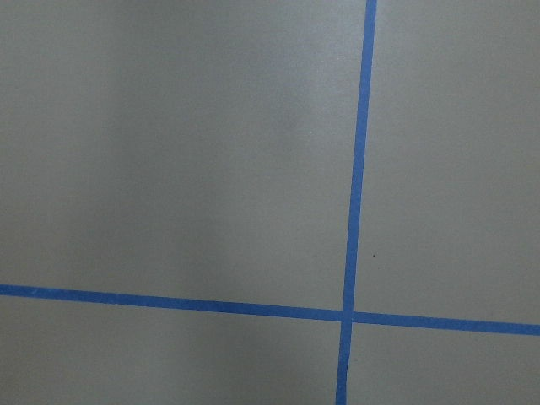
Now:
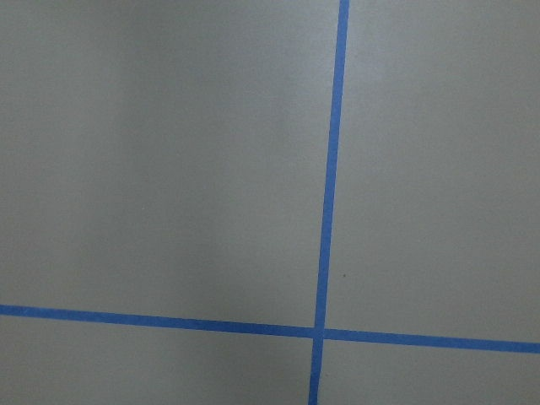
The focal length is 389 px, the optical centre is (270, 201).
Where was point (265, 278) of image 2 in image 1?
[290, 257]
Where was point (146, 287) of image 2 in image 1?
[162, 266]
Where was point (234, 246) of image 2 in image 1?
[256, 224]
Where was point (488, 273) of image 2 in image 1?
[527, 254]
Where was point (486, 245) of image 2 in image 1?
[526, 223]
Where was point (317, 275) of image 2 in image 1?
[346, 255]
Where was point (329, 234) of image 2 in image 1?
[359, 211]
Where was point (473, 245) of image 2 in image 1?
[512, 224]
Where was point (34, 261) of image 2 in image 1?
[42, 239]
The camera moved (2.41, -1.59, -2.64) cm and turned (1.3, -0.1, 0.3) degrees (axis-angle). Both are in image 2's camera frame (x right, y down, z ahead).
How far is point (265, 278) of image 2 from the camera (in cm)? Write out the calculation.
In image 1: (290, 257)
Lens distortion: small
Without the rotation = (290, 257) rotated by (-1.3, 0.1, -0.3) degrees = (291, 266)
Disparity in x = 291 − 265 = 26 px
Pixels from centre = 291 − 270 = 21 px
Depth = (focal length × move right − pixels from centre × move ahead) ÷ disparity = (389 × 2.41 − 21 × (-2.64)) ÷ 26 = (937.49 − (-55.44)) ÷ 26 = 992.93 ÷ 26 = 38.2 cm
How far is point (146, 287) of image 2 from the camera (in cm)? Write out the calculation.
In image 1: (162, 266)
Lens distortion: small
Without the rotation = (162, 266) rotated by (-1.3, 0.1, -0.3) degrees = (163, 276)
Disparity in x = 163 − 146 = 17 px
Pixels from centre = 163 − 270 = -107 px
Depth = (focal length × move right − pixels from centre × move ahead) ÷ disparity = (389 × 2.41 − (-107) × (-2.64)) ÷ 17 = (937.49 − 282.48) ÷ 17 = 655.01 ÷ 17 = 38.5 cm
